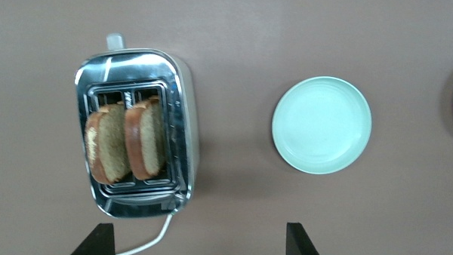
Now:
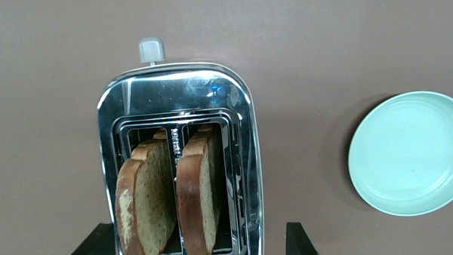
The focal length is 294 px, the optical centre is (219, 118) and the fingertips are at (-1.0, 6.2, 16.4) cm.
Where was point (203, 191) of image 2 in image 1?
[144, 131]
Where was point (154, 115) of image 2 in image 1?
[114, 83]
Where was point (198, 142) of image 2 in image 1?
[144, 101]
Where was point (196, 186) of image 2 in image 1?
[138, 126]
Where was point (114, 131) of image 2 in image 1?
[87, 94]
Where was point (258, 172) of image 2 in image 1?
[185, 123]
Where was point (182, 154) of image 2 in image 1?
[131, 108]
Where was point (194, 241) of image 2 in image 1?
[137, 164]
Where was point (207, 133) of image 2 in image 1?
[154, 99]
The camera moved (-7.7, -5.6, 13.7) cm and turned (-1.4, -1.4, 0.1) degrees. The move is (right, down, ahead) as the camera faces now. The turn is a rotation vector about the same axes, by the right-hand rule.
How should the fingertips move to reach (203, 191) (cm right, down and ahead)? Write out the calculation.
In image 1: (144, 131)
Lens distortion: small
Without the rotation = (144, 131) rotated by (1.4, 1.4, -0.1) degrees = (152, 124)
Shift in y = 124 − 191 = -67 px
Pixels from centre = 124 − 118 = 6 px
Depth = (focal length × move down − pixels from centre × move ahead) / shift = (294 × (-5.6) − 6 × 13.7) / (-67) = (-1646.4 − 82.2) / (-67) = -1728.6 / (-67) = 25.8 cm
Right of the camera = (x − centre x) × depth / focal length = (203 − 219) × 25.8 / 294 = -1.4 cm
Down from the camera = (y − centre y) × depth / focal length = (191 − 118) × 25.8 / 294 = 6.4 cm
Offset = (right, down, depth) − fingertips = (-1.4, 6.4, 25.8) − (-1.0, 6.2, 16.4) = (-0.4, 0.2, 9.4) cm
Would the fingertips close on that exact spot? no
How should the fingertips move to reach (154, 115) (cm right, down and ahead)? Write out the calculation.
In image 1: (114, 83)
Lens distortion: small
Without the rotation = (114, 83) rotated by (1.4, 1.4, -0.1) degrees = (122, 76)
Shift in y = 76 − 115 = -39 px
Pixels from centre = 76 − 118 = -42 px
Depth = (focal length × move down − pixels from centre × move ahead) / shift = (294 × (-5.6) − (-42) × 13.7) / (-39) = (-1646.4 − (-575.4)) / (-39) = -1071 / (-39) = 27.5 cm
Right of the camera = (x − centre x) × depth / focal length = (154 − 219) × 27.5 / 294 = -6.1 cm
Down from the camera = (y − centre y) × depth / focal length = (115 − 118) × 27.5 / 294 = -0.3 cm
Offset = (right, down, depth) − fingertips = (-6.1, -0.3, 27.5) − (-1.0, 6.2, 16.4) = (-5.1, -6.5, 11.1) cm
Would the fingertips close on that exact spot? no
